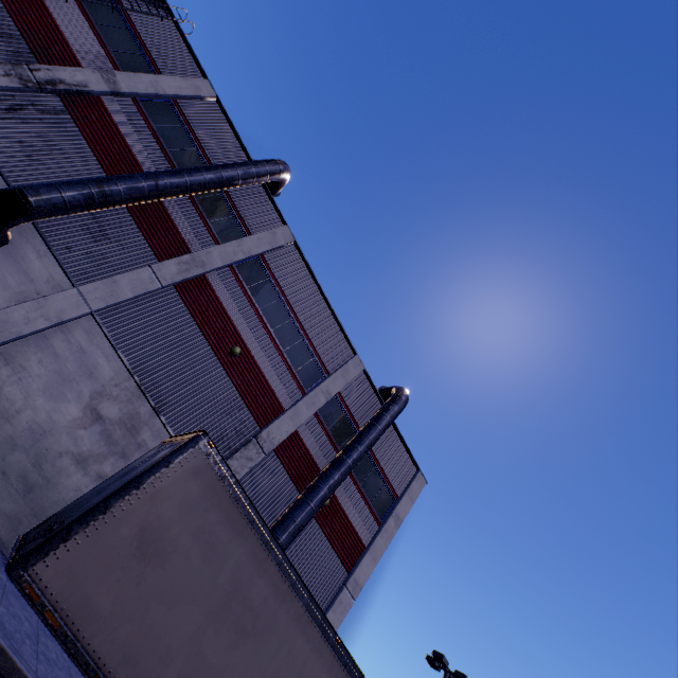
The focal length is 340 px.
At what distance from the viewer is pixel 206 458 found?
5.98m

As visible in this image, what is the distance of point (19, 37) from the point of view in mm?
12305

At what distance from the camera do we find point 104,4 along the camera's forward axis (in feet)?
47.2

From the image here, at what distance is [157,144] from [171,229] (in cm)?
397

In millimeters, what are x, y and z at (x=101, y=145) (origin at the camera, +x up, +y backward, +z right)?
(7539, -13219, -9274)

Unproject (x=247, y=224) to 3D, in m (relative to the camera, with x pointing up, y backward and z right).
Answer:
(5.67, -16.73, -4.52)

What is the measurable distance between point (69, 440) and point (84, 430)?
0.44m

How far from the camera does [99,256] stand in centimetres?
1227

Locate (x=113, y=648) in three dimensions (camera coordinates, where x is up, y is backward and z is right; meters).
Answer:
(-4.21, -4.61, -3.06)

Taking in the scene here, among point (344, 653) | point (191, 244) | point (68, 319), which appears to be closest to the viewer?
point (344, 653)

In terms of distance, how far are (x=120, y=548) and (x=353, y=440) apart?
11.7 m

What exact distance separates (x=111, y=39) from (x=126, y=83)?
2379mm

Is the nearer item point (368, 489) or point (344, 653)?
point (344, 653)

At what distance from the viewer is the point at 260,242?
54.9ft

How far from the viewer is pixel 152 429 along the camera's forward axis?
12.0 meters

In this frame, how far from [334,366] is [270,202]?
932 cm

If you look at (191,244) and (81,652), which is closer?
(81,652)

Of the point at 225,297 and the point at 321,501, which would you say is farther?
the point at 225,297

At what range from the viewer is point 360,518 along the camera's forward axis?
16906 mm

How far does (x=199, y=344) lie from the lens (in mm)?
13836

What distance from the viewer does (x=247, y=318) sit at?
1551cm

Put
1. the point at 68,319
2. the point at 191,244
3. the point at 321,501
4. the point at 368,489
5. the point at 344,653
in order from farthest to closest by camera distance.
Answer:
the point at 368,489, the point at 191,244, the point at 321,501, the point at 68,319, the point at 344,653

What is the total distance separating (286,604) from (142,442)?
8219mm
